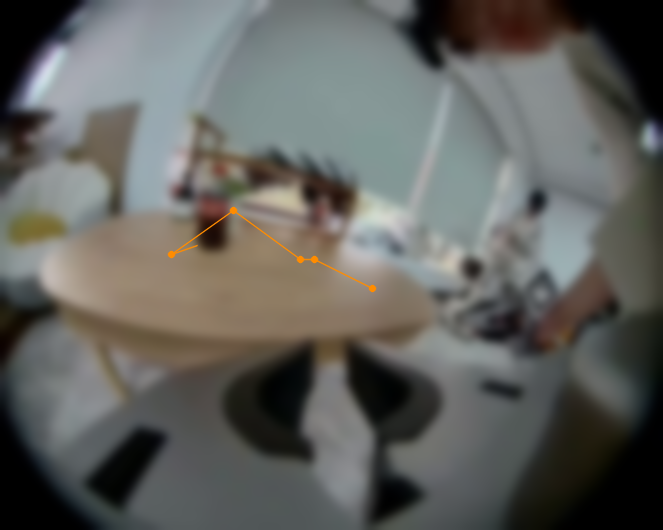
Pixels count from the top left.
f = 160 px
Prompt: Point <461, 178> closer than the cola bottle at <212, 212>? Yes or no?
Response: no

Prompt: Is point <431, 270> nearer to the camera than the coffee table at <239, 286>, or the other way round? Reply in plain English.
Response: That would be the coffee table at <239, 286>.

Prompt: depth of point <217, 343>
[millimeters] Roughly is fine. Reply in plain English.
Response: Somewhere near 130 millimetres.

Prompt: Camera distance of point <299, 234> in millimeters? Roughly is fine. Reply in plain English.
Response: Estimated at 573 millimetres.

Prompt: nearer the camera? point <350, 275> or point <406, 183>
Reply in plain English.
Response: Going with point <350, 275>.

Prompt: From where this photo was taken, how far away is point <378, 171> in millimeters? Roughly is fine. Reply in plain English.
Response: It's 1064 millimetres away.

